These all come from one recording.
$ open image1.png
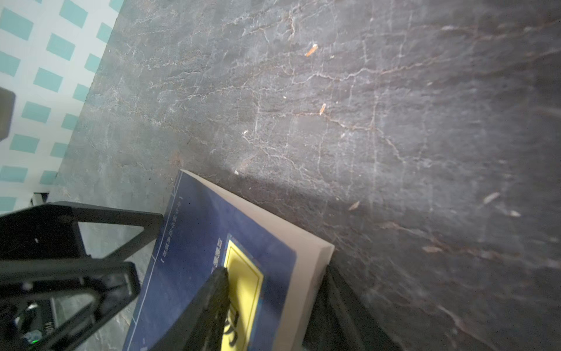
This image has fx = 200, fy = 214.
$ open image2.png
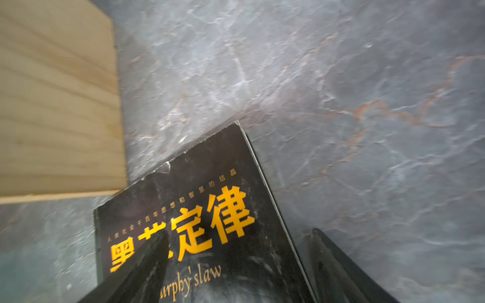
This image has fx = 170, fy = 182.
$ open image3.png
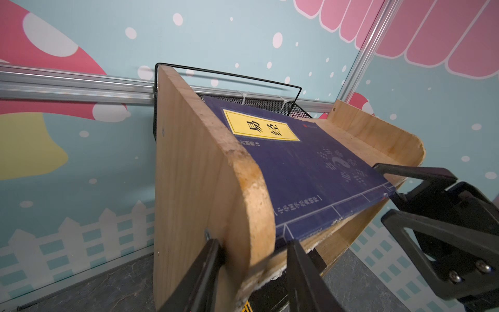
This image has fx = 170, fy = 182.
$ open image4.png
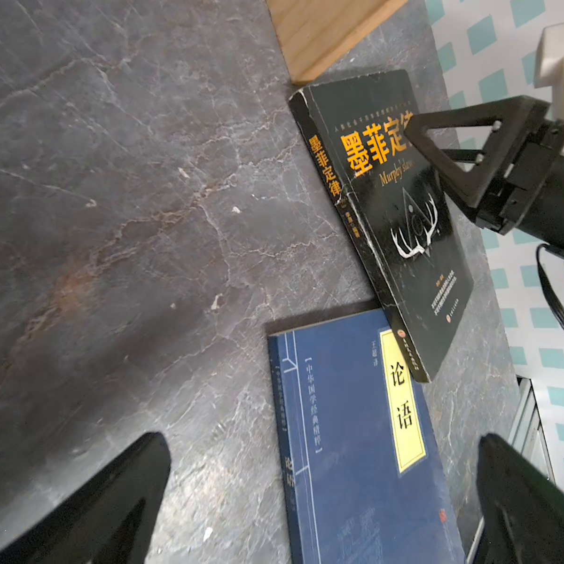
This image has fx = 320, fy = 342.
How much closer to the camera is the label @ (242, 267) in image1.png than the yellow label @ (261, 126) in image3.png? 9.2cm
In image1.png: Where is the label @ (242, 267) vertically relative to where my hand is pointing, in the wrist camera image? up: 0.7cm
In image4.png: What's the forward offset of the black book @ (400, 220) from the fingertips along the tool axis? 17.7cm
